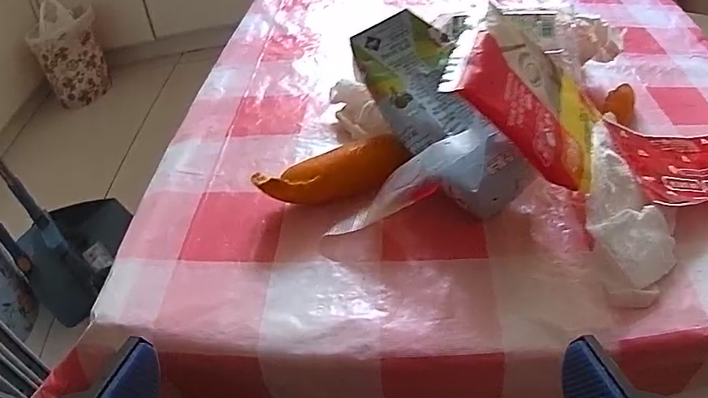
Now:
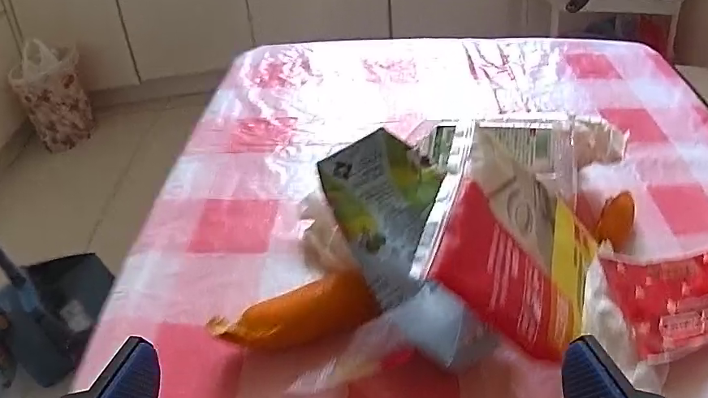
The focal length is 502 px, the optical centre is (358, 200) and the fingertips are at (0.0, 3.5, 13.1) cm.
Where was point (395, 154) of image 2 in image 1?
[419, 31]
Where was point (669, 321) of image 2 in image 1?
[672, 180]
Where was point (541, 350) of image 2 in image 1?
[556, 174]
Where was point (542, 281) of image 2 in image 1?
[553, 122]
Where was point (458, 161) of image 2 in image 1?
[474, 23]
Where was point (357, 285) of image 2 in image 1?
[388, 144]
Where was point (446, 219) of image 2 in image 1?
[467, 56]
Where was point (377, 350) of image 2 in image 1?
[409, 185]
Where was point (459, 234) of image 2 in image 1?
[480, 66]
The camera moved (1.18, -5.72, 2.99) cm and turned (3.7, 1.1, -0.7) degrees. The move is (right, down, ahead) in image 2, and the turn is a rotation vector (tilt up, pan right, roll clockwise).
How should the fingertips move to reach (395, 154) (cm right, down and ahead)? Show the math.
In image 1: (419, 31)
Lens distortion: too large to triangulate
Estimated depth: about 26.1 cm
Right of the camera = (x - centre x) * depth / focal length = (395 - 358) * 26.1 / 502 = 1.9 cm
Down from the camera = (y - centre y) * depth / focal length = (154 - 200) * 26.1 / 502 = -2.4 cm
Offset = (right, down, depth) - fingertips = (1.9, -2.4, 26.1) - (0.0, 3.5, 13.1) = (1.9, -5.9, 13.0) cm
Between the fingers? no
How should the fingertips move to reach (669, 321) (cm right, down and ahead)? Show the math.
In image 1: (672, 180)
Lens distortion: too large to triangulate
Estimated depth: about 22.0 cm
Right of the camera: about 16.3 cm
Down from the camera: about 6.3 cm
Offset = (right, down, depth) - fingertips = (16.3, 6.3, 22.0) - (0.0, 3.5, 13.1) = (16.3, 2.8, 8.9) cm
Between the fingers? no
